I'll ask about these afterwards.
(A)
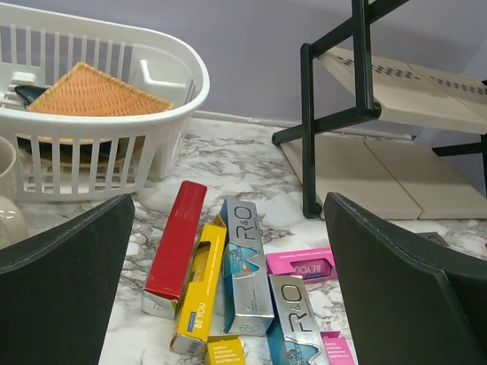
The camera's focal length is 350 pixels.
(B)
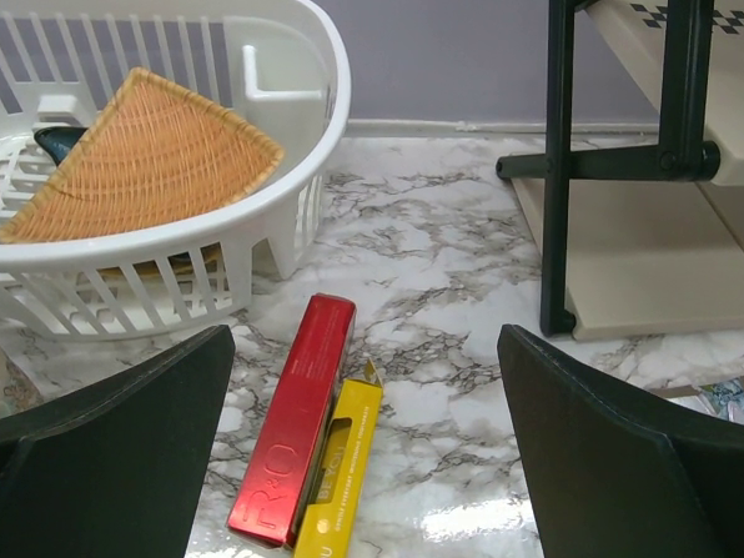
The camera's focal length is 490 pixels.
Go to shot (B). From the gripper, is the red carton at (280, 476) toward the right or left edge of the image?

left

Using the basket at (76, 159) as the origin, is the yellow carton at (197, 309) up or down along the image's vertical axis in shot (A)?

down

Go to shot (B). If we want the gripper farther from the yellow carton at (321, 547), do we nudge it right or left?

right

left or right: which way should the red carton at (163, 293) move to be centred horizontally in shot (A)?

right

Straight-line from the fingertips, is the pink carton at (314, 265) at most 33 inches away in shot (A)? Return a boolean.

true

